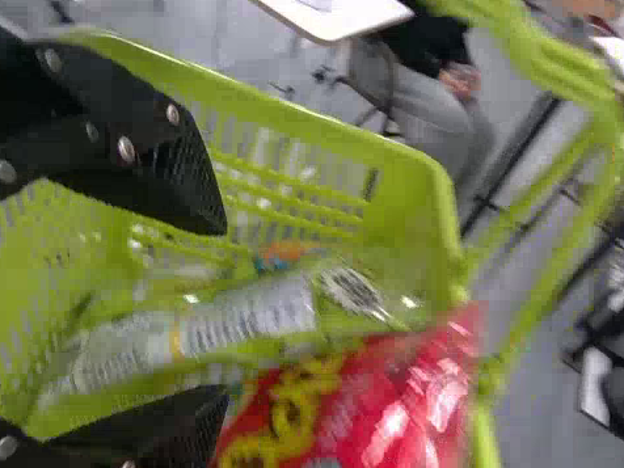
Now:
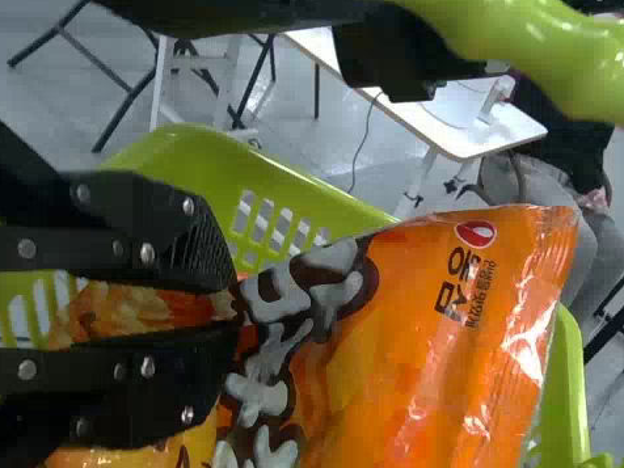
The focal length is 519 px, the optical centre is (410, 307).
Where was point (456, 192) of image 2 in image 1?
[326, 82]
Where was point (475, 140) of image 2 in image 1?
[339, 22]
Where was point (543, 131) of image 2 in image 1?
[407, 13]
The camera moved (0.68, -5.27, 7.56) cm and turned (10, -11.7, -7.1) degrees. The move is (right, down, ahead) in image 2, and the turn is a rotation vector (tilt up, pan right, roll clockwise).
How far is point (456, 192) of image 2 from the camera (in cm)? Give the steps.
Match in image 1: (326, 82)
Lens distortion: small
Corrected for the turn = (326, 82) rotated by (-10, 11.7, 7.1) degrees = (456, 183)
Shift in y = 183 - 192 = -9 px, too small to triangulate
Depth by eye ~ 150.3 cm
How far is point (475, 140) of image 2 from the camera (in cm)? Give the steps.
Match in image 1: (339, 22)
Lens distortion: small
Corrected for the turn = (339, 22) rotated by (-10, 11.7, 7.1) degrees = (475, 131)
Shift in y = 131 - 140 = -9 px, too small to triangulate
Depth by eye ~ 120.2 cm
